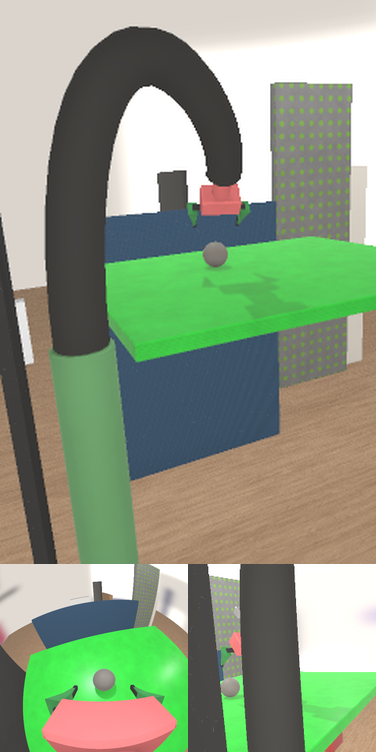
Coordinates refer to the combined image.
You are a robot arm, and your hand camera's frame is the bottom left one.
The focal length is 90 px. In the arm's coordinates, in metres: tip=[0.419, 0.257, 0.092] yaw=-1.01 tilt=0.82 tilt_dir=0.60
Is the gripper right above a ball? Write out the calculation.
Ball: at (104, 679)
Spot straight below the gripper: (103, 699)
Offset right in the image ≈ 0.001 m
Offset up in the image ≈ 0.041 m
Image right, in the arm's axes = (cos(yaw), sin(yaw)) = (cos(-1.01), sin(-1.01)) = (0.532, -0.847)
Image up, in the arm's axes = (-sin(yaw), cos(yaw)) = (0.847, 0.532)
Move = offset right × image right + offset up × image up = 0.001 × (0.532, -0.847) + 0.041 × (0.847, 0.532) = (0.035, 0.021) m
Goal = tip + move = (0.419, 0.257) + (0.035, 0.021) = (0.454, 0.278) m
Distance to move = √(0.035² + 0.021²) = 0.041 m
Lined up (within 0.02 m)? 0.041 ≥ 0.02, so no
